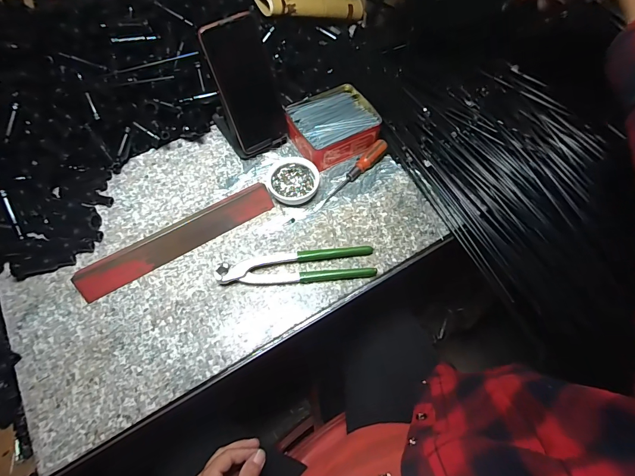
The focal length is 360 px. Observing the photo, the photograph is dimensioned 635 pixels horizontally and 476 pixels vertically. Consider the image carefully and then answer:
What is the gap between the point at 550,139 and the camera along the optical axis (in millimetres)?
475

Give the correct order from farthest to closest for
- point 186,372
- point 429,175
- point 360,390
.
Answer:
point 360,390
point 429,175
point 186,372

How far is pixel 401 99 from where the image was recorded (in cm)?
56.2

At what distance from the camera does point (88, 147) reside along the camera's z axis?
507 millimetres

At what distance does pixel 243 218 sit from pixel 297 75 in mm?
272

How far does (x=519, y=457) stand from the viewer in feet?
0.72

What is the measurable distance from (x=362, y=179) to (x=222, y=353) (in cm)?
31.0

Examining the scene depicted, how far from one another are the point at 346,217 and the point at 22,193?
1.435 feet

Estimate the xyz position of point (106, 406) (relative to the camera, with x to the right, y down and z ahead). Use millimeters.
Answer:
(-229, 182, 384)

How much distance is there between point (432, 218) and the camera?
506 mm

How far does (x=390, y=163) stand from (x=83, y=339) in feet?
1.55

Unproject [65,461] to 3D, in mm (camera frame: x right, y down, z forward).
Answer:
(-257, 227, 361)

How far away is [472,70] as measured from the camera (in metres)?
0.54

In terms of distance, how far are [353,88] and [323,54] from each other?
5.78 inches

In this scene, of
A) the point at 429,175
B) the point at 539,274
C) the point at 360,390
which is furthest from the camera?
the point at 360,390

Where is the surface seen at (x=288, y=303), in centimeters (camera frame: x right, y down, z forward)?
(-3.6, 8.1, 44.3)

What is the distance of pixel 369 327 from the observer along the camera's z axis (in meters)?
0.60

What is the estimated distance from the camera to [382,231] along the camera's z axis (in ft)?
1.62

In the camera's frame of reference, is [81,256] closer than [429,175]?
Yes

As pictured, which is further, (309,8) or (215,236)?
(309,8)

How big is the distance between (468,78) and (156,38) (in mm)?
474

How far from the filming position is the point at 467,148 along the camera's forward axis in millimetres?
525
